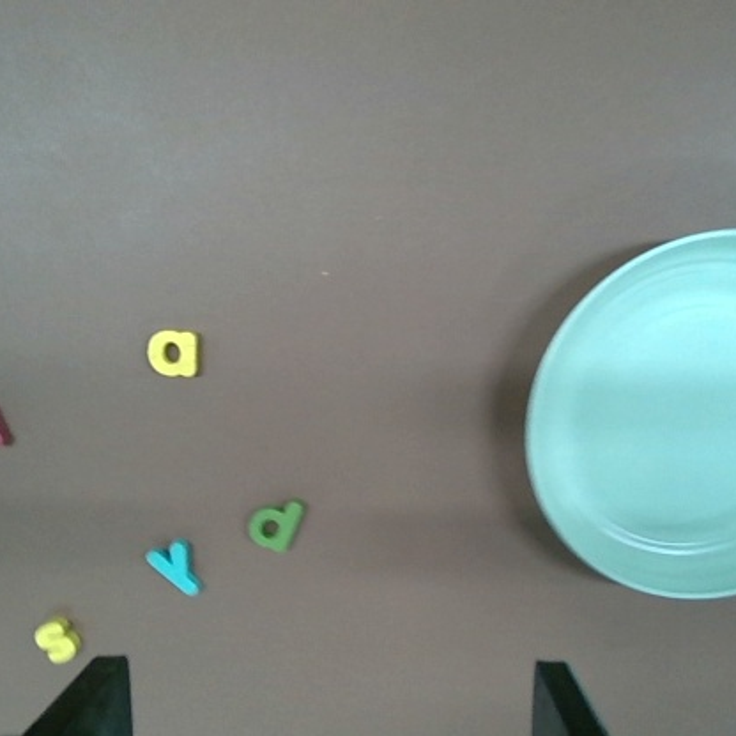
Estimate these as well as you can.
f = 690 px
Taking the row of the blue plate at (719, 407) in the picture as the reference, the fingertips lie below it.
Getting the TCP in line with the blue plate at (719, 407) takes 19.8 cm right and 4.6 cm up.
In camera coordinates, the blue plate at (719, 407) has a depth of 37.6 cm.
